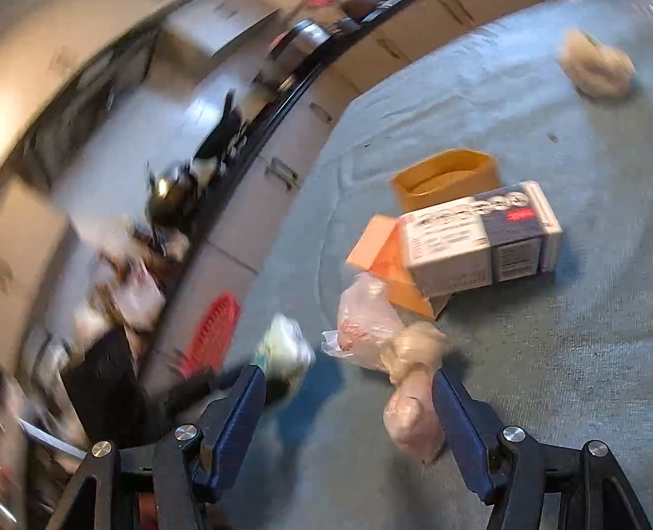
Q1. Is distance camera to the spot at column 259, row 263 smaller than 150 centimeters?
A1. Yes.

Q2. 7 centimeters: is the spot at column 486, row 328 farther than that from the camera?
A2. Yes.

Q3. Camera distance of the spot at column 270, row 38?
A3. ~181.3 centimeters.

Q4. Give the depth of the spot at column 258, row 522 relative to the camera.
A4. ~17.8 centimeters.

